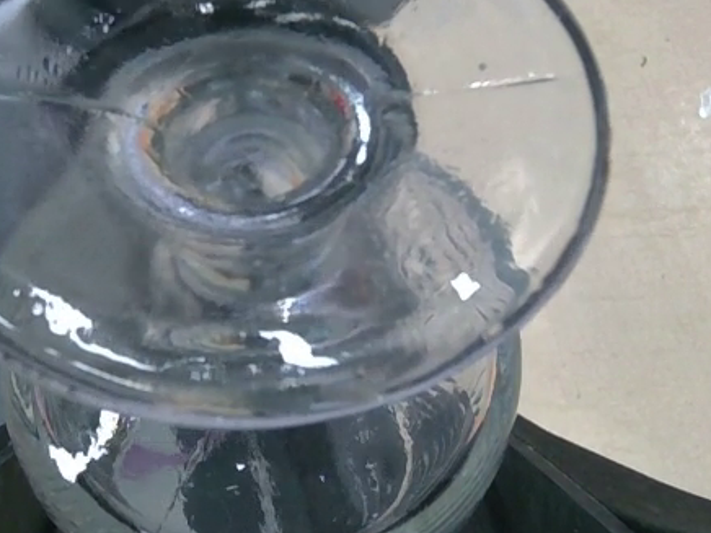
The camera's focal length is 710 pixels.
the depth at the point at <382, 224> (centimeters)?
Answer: 7.1 centimeters or so.
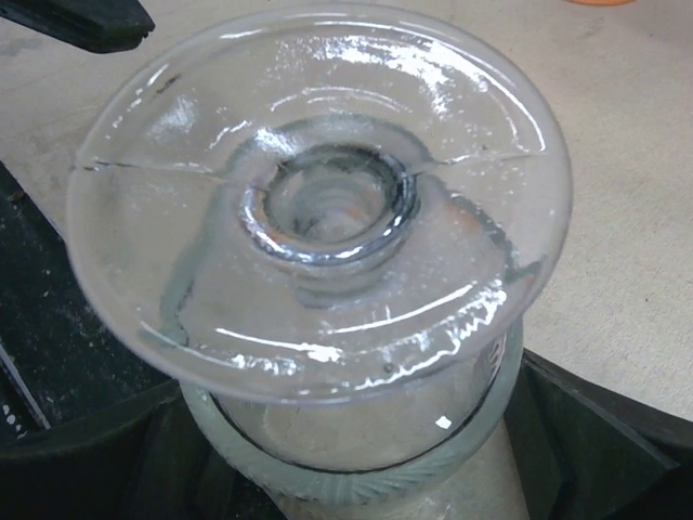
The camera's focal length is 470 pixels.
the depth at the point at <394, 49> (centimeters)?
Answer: 7.5 centimeters or so.
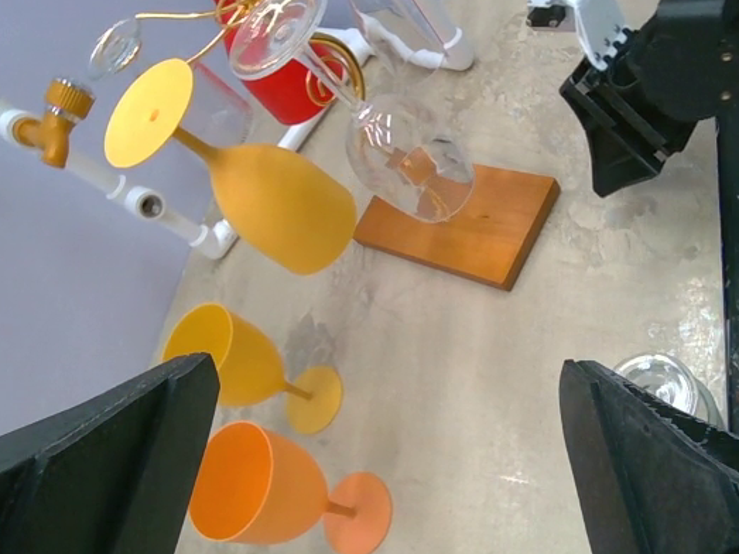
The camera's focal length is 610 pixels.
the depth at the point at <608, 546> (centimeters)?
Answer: 11.0 centimeters or so.
